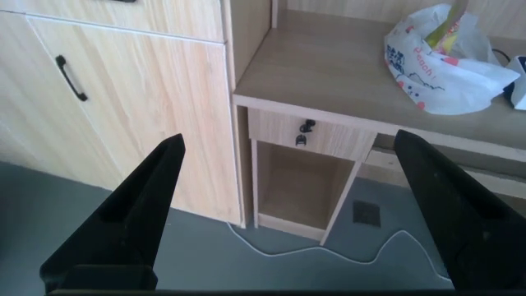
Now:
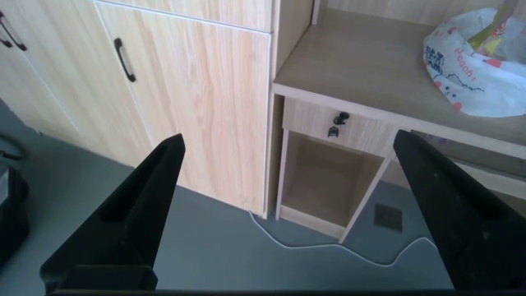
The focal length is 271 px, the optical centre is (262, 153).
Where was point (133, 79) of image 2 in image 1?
[84, 98]
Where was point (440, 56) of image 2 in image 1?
[400, 55]
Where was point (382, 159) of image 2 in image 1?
[353, 162]
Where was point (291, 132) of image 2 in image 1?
[259, 142]
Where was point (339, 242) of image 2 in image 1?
[321, 245]
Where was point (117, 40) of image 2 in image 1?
[60, 58]
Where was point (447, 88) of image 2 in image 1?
[410, 87]
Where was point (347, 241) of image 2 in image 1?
[328, 242]
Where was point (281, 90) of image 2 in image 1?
[243, 101]
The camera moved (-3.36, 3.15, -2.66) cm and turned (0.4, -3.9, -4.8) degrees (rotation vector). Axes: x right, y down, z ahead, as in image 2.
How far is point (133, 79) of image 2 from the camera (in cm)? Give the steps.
In image 1: (84, 98)
Lens distortion: small
Without the rotation = (84, 98) rotated by (-0.4, 3.9, 4.8) degrees = (114, 89)
Parallax in x = 114 - 133 = -19 px
Pixels from centre = 114 - 262 = -148 px
Depth = (focal length * move right - pixels from centre * move ahead) / parallax = (271 * (-3.36) - (-148) * (-2.66)) / (-19) = (-910.56 - 393.68) / (-19) = -1304.24 / (-19) = 68.6 cm
